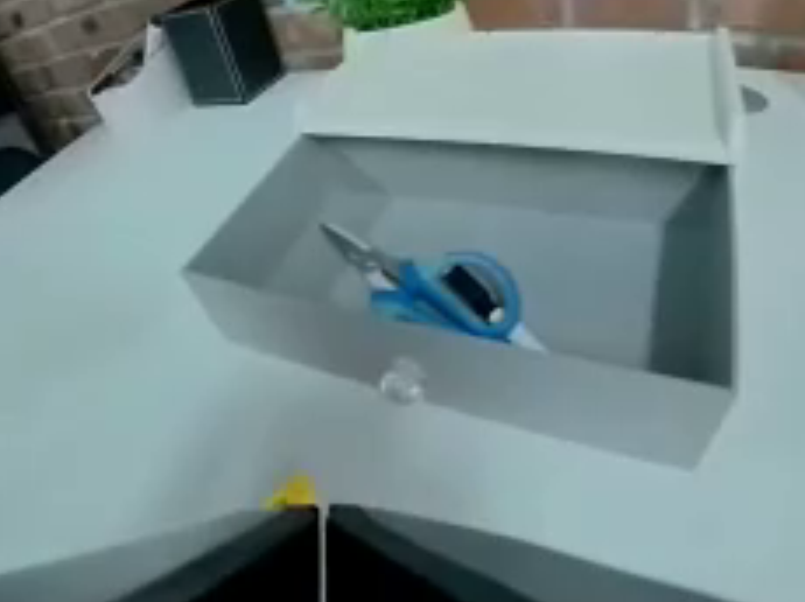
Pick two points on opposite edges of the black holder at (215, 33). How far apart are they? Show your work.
Real size ≈ 11.2 cm
Edges: (180, 65), (271, 29)
Size in pixels = √((271 − 180)² + (65 − 29)²) = 98 px
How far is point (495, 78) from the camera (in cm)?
29.9
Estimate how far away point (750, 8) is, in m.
0.369
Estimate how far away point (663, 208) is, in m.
0.251
